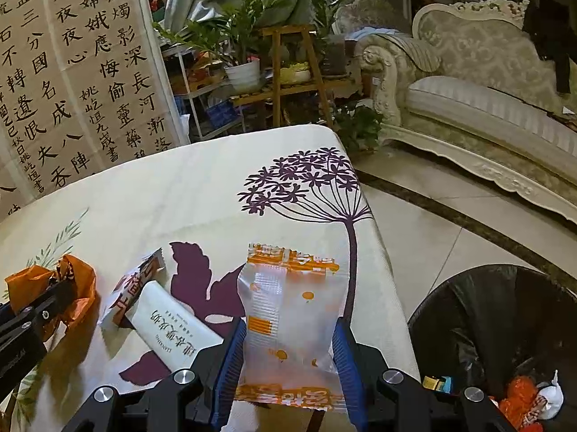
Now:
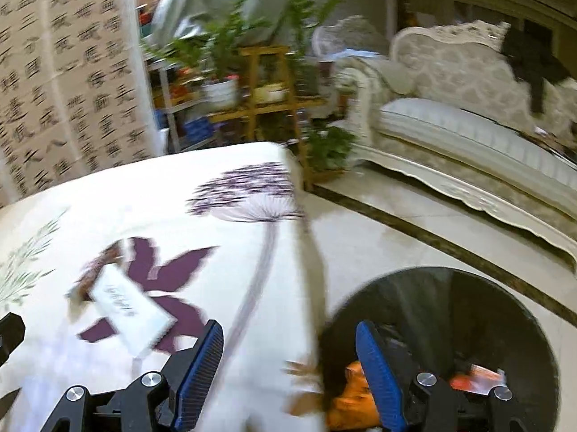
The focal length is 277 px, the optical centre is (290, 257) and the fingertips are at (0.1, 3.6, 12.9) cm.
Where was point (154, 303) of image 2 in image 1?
[210, 331]
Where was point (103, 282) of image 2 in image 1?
[143, 305]
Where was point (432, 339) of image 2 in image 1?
[496, 342]
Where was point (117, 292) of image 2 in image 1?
[164, 321]
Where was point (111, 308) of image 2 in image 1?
[157, 340]
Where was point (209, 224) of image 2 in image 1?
[271, 224]
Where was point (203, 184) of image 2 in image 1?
[254, 174]
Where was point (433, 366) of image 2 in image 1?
[495, 369]
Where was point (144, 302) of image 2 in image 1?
[198, 331]
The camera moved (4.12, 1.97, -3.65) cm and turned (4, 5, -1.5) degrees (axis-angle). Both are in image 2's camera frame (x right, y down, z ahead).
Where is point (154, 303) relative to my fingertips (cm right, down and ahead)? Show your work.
In image 1: (210, 331)
Lens distortion: large, but it mostly cancels out here
Corrected for the turn = (210, 331) rotated by (-4, -5, 1.5) degrees = (179, 352)
Parallax in y = 352 − 303 = 49 px
Pixels from centre = 352 − 257 = 95 px
Depth = (focal length × move down − pixels from centre × move ahead) ÷ parallax = (277 × 1.97 − 95 × (-3.65)) ÷ 49 = (545.69 − (-346.75)) ÷ 49 = 892.44 ÷ 49 = 18.2 cm
Right of the camera ≈ -9.9 cm
Down from the camera ≈ 3.3 cm
From the fingertips = (right, down, depth) − fingertips = (-9.9, 3.3, 18.2) − (0.1, 3.6, 12.9) = (-10.0, -0.3, 5.3) cm
Would the fingertips close on that exact spot? no
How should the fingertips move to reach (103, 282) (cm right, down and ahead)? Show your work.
In image 1: (143, 305)
Lens distortion: large, but it mostly cancels out here
Corrected for the turn = (143, 305) rotated by (-4, -5, 1.5) degrees = (106, 324)
Parallax in y = 324 − 282 = 42 px
Pixels from centre = 324 − 257 = 67 px
Depth = (focal length × move down − pixels from centre × move ahead) ÷ parallax = (277 × 1.97 − 67 × (-3.65)) ÷ 42 = (545.69 − (-244.55)) ÷ 42 = 790.24 ÷ 42 = 18.8 cm
Right of the camera ≈ -15.3 cm
Down from the camera ≈ 2.1 cm
From the fingertips = (right, down, depth) − fingertips = (-15.3, 2.1, 18.8) − (0.1, 3.6, 12.9) = (-15.4, -1.5, 5.9) cm
Would the fingertips close on that exact spot? no
